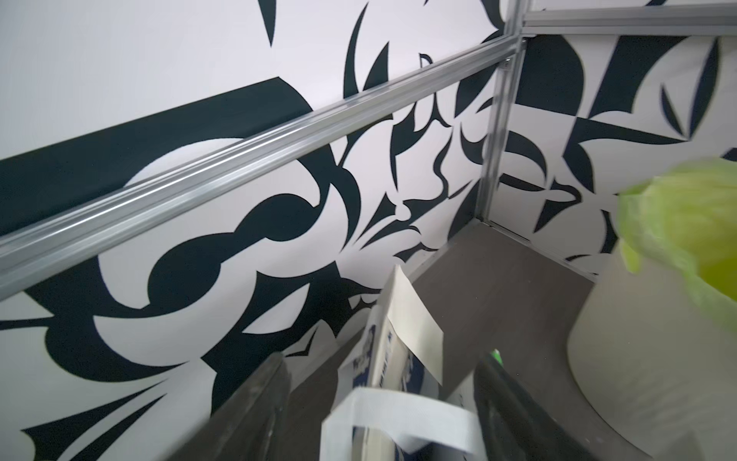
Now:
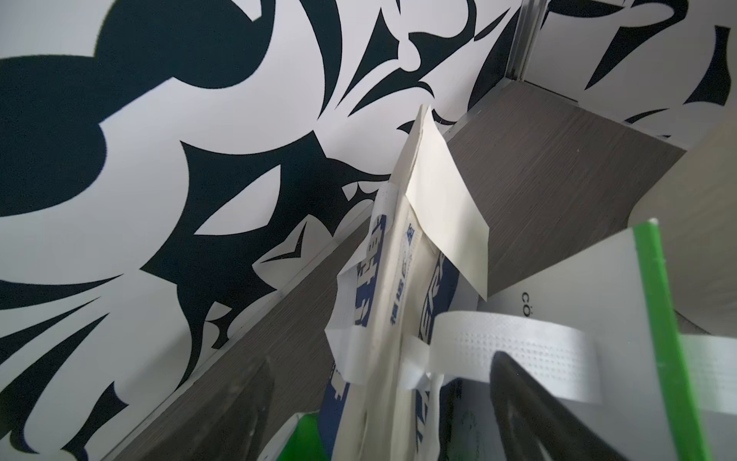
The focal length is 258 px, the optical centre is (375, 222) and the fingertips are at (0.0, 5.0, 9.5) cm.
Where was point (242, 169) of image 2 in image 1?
[285, 287]
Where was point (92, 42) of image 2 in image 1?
[235, 225]
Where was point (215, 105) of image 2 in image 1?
[281, 250]
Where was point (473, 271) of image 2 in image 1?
[433, 366]
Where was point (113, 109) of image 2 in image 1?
[230, 255]
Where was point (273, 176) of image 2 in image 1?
[303, 290]
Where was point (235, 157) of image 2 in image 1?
[284, 279]
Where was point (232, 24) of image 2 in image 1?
[302, 209]
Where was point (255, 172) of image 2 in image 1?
[293, 288]
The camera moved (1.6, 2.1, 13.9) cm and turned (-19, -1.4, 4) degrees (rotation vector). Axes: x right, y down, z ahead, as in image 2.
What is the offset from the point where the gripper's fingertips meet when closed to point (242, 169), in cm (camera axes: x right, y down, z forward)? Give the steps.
Same point in image 1: (285, 287)
Lens distortion: small
Without the rotation = (285, 287) rotated by (19, 1.4, -4) degrees = (296, 206)
Parallax in x = 296 - 242 = 54 px
Pixels from centre = 296 - 375 = -79 px
Depth = (focal length · move right - pixels from centre · move ahead) / parallax = (258 · 1.6 - (-79) · 13.9) / 54 = (412.8 - (-1098.1)) / 54 = 1510.9 / 54 = 28.0 cm
Right of the camera ≈ -14.5 cm
Down from the camera ≈ -5.3 cm
Offset = (right, down, depth) - fingertips = (-14.5, -5.3, 28.0) - (0.0, 5.0, 9.5) = (-14.5, -10.3, 18.5) cm
If I closed now, would that point be between the fingertips? no
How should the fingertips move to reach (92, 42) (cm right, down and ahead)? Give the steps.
Same point in image 1: (235, 225)
Lens distortion: small
Without the rotation = (235, 225) rotated by (19, 1.4, -4) degrees = (234, 147)
Parallax in x = 234 - 92 = 142 px
Pixels from centre = 234 - 375 = -141 px
Depth = (focal length · move right - pixels from centre · move ahead) / parallax = (258 · 1.6 - (-141) · 13.9) / 142 = (412.8 - (-1959.9)) / 142 = 2372.7 / 142 = 16.7 cm
Right of the camera ≈ -18.4 cm
Down from the camera ≈ -10.9 cm
Offset = (right, down, depth) - fingertips = (-18.4, -10.9, 16.7) - (0.0, 5.0, 9.5) = (-18.4, -15.9, 7.2) cm
If I closed now, would that point be between the fingertips? no
